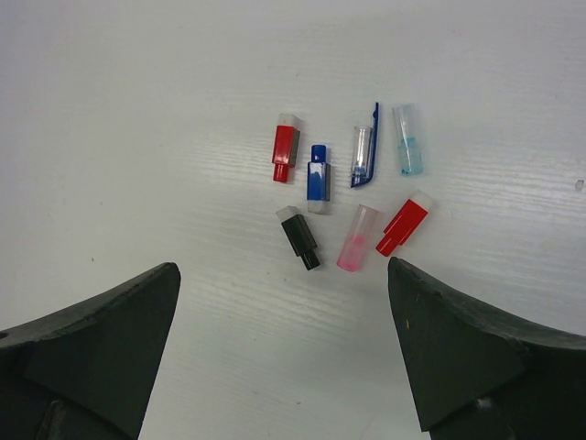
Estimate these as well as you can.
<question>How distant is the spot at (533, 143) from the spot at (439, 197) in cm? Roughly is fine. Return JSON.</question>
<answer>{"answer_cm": 5}</answer>
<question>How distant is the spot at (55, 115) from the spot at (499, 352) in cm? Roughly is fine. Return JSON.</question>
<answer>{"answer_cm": 34}</answer>
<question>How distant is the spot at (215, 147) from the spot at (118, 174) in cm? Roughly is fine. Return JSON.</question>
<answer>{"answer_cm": 8}</answer>
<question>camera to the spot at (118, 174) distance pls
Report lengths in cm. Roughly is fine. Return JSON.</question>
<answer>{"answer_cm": 27}</answer>
